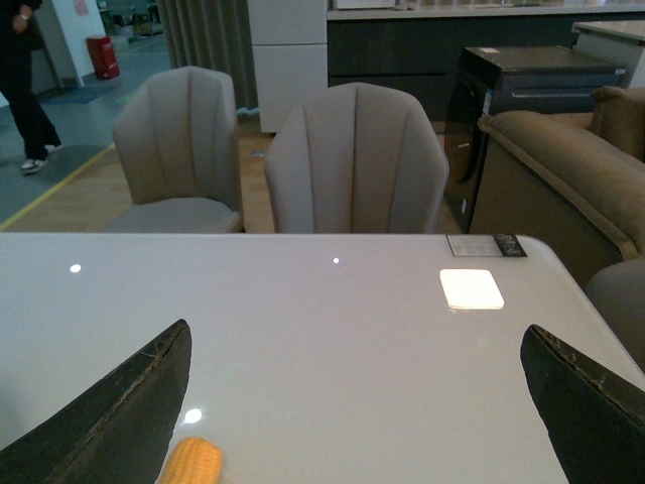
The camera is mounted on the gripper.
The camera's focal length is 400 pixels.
For this image, determine the depth of point (473, 241). Roughly is fine. 0.81 m
Is point (489, 123) more distant from the camera than 4 m? Answer yes or no. no
How far is point (560, 278) from me, looking through this camera? Roughly is fine. 0.70 m
Depth reading at point (217, 121)? Roughly is fine. 1.24 m
Which of these two is further from the camera: point (280, 379), point (319, 182)? point (319, 182)
What's the depth to point (216, 390)? Roughly is fine. 0.50 m
